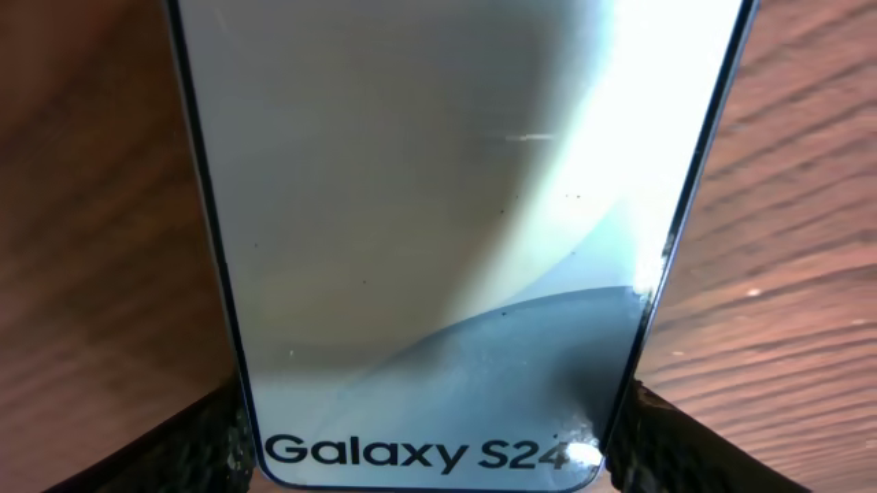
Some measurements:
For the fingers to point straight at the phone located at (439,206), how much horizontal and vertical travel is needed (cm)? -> right by 0.1 centimeters; up by 4.9 centimeters
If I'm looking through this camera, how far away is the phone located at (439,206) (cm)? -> 6.6 centimeters
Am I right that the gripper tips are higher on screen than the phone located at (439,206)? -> no
